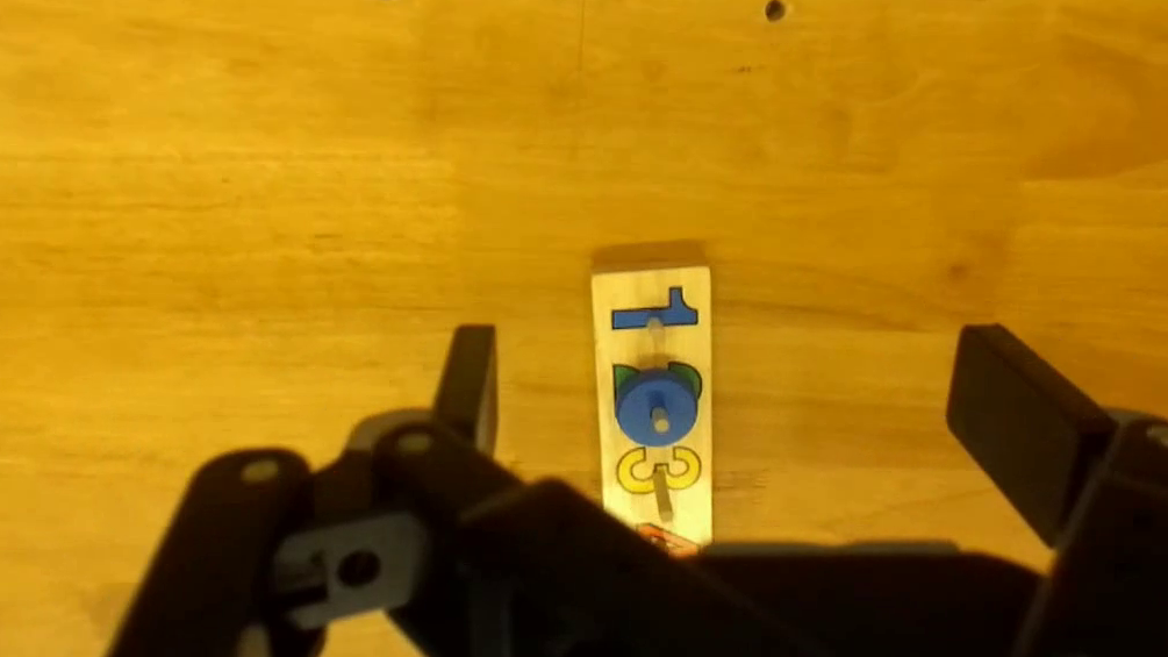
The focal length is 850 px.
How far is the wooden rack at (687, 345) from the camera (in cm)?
40.3
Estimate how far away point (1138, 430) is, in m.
0.119
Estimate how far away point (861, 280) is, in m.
0.395
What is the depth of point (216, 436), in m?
0.412
